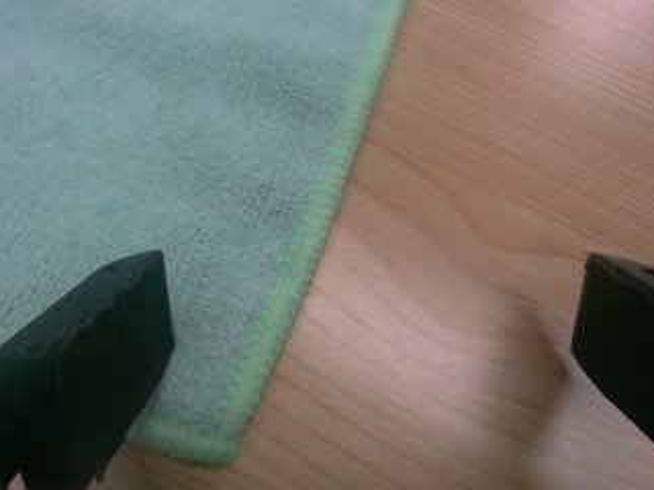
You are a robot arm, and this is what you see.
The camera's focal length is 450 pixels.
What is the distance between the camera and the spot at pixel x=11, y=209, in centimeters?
11.2cm.
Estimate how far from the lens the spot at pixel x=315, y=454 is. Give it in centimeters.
9.3cm.
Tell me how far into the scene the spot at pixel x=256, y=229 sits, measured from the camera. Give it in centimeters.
11.2cm.
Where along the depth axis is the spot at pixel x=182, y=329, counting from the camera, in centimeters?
10.2cm.
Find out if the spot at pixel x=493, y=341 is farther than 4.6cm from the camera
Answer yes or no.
Yes.
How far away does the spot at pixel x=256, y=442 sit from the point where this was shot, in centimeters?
9.4cm.
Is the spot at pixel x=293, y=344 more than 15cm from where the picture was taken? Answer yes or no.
No.
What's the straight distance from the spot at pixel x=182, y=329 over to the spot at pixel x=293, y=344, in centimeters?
2.6cm.
